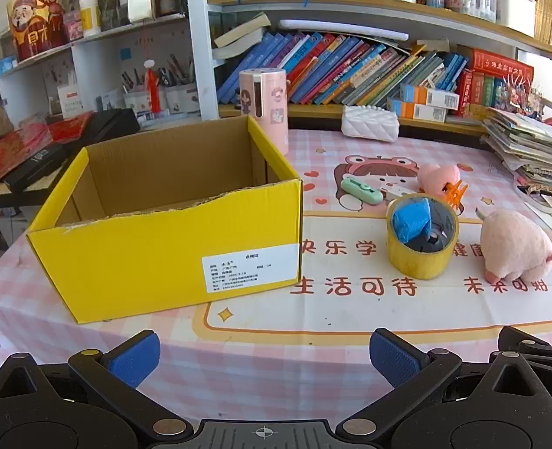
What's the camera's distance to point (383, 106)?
It's roughly 0.765 m from the lens.
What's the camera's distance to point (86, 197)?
It's roughly 0.372 m from the lens.
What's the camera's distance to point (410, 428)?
It's roughly 0.053 m from the lens.
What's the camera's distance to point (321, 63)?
It's roughly 0.736 m from the lens.
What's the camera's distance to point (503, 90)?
It's roughly 0.647 m from the lens.
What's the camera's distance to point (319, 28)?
It's roughly 0.667 m from the lens.
